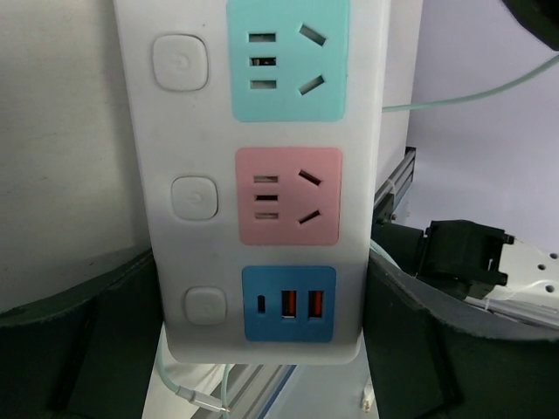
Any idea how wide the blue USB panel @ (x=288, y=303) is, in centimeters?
Something like 3.3 centimeters.
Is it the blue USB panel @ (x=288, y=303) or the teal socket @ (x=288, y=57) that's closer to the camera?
It's the teal socket.
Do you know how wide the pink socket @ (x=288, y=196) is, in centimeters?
I'd estimate 3.4 centimeters.
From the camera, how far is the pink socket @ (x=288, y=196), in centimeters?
That's 11.2 centimeters.
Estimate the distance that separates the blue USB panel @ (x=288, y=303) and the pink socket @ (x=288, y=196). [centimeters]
Somewhere around 4.0 centimeters.
